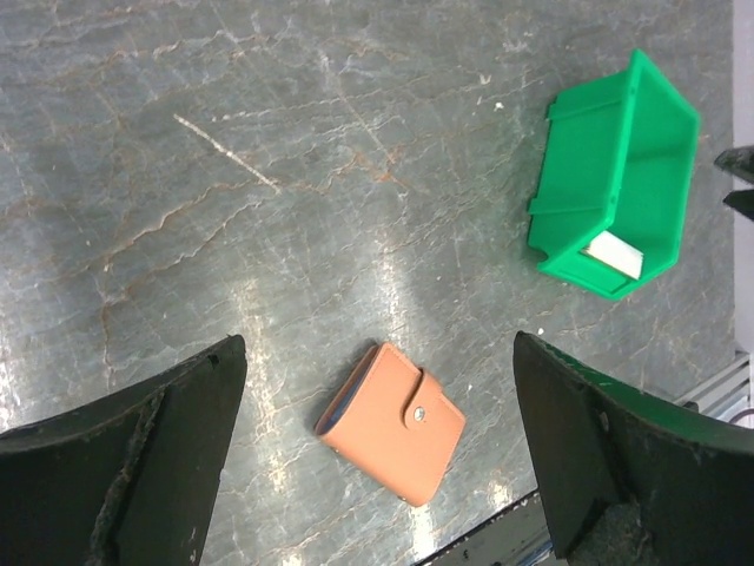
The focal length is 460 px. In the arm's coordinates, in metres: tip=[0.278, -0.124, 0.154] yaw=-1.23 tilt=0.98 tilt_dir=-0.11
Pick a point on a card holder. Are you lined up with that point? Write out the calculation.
Card holder: pixel (391, 421)
Spot straight below the gripper: (243, 313)
Error right in the picture ~ 0.096 m
Error up in the picture ~ -0.076 m
Picture right, in the arm's axes = (cos(yaw), sin(yaw)) = (cos(-1.23), sin(-1.23)) = (0.334, -0.942)
Picture up, in the arm's axes = (-sin(yaw), cos(yaw)) = (0.942, 0.334)
Move = error right * picture right + error up * picture up = 0.096 * (0.334, -0.942) + (-0.076) * (0.942, 0.334) = (-0.040, -0.116) m
New position = tip + move = (0.278, -0.124) + (-0.040, -0.116) = (0.238, -0.240) m
Length of the move = sqrt((-0.040)**2 + (-0.116)**2) = 0.123 m
Lined up (within 0.02 m)? 0.123 >= 0.02, so no
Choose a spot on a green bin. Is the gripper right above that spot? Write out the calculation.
Green bin: pixel (624, 130)
Spot straight below the gripper: (243, 313)
Error right in the picture ~ 0.270 m
Error up in the picture ~ 0.135 m
Picture right, in the arm's axes = (cos(yaw), sin(yaw)) = (cos(-1.23), sin(-1.23)) = (0.334, -0.942)
Picture up, in the arm's axes = (-sin(yaw), cos(yaw)) = (0.942, 0.334)
Move = error right * picture right + error up * picture up = 0.270 * (0.334, -0.942) + 0.135 * (0.942, 0.334) = (0.217, -0.209) m
New position = tip + move = (0.278, -0.124) + (0.217, -0.209) = (0.495, -0.333) m
Length of the move = sqrt(0.217**2 + (-0.209)**2) = 0.301 m
Lined up (within 0.02 m)? 0.301 >= 0.02, so no
